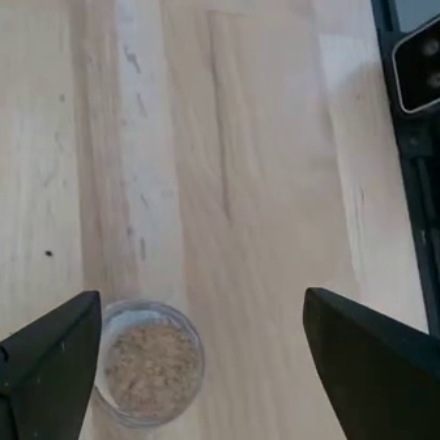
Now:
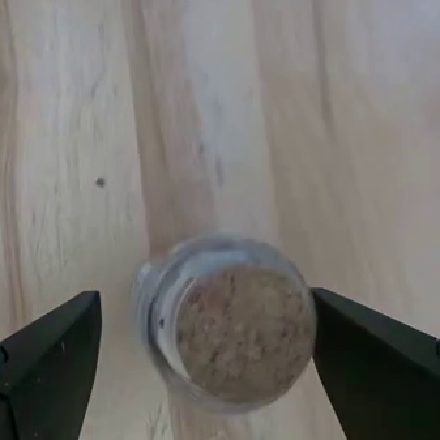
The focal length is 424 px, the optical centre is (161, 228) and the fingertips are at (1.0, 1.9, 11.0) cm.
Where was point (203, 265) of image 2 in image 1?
[125, 321]
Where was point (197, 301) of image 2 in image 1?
[119, 346]
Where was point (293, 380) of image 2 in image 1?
[188, 401]
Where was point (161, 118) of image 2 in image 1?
[99, 206]
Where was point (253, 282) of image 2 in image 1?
[159, 332]
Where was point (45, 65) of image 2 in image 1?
[11, 161]
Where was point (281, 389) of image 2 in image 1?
[179, 408]
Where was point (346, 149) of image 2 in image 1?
[241, 237]
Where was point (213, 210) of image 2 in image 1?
[137, 280]
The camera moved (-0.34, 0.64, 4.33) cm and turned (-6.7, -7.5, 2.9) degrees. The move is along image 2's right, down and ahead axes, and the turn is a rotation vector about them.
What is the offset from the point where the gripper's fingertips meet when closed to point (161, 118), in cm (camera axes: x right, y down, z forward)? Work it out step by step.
In image 1: (99, 206)
Lens distortion: small
Without the rotation = (99, 206) rotated by (6.7, 7.5, -2.9) degrees = (152, 158)
Disparity in y = 158 - 118 = 40 px
Pixels from centre = 158 - 228 = -70 px
Depth = (focal length * move down - pixels from centre * move ahead) / disparity = (424 * 0.64 - (-70) * 4.33) / 40 = (271.36 - (-303.1)) / 40 = 574.46 / 40 = 14.4 cm
Right of the camera = (x - centre x) * depth / focal length = (161 - 161) * 14.4 / 424 = 0.0 cm
Down from the camera = (y - centre y) * depth / focal length = (118 - 228) * 14.4 / 424 = -3.7 cm
Offset = (right, down, depth) - fingertips = (0.0, -3.7, 14.4) - (1.0, 1.9, 11.0) = (-1.0, -5.6, 3.4) cm
Between the fingers? no
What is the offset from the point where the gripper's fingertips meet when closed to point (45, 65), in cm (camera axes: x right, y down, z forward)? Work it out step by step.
In image 1: (11, 161)
Lens distortion: small
Without the rotation = (11, 161) rotated by (6.7, 7.5, -2.9) degrees = (64, 119)
Disparity in y = 119 - 65 = 54 px
Pixels from centre = 119 - 228 = -109 px
Depth = (focal length * move down - pixels from centre * move ahead) / disparity = (424 * 0.64 - (-109) * 4.33) / 54 = (271.36 - (-471.97)) / 54 = 743.33 / 54 = 13.8 cm
Right of the camera = (x - centre x) * depth / focal length = (45 - 161) * 13.8 / 424 = -3.8 cm
Down from the camera = (y - centre y) * depth / focal length = (65 - 228) * 13.8 / 424 = -5.3 cm
Offset = (right, down, depth) - fingertips = (-3.8, -5.3, 13.8) - (1.0, 1.9, 11.0) = (-4.8, -7.2, 2.8) cm
Between the fingers? no
